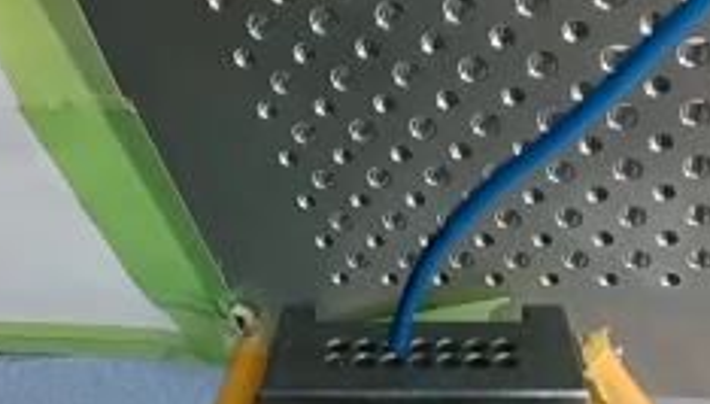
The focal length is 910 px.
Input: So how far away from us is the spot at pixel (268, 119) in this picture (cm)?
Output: 30.5 cm
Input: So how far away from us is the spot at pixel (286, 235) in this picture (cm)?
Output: 34.5 cm
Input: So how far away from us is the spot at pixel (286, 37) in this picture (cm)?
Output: 27.8 cm
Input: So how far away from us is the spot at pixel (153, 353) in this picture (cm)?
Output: 44.3 cm
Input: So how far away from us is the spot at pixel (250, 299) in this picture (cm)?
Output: 38.1 cm
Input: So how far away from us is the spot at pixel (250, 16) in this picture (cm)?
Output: 27.6 cm
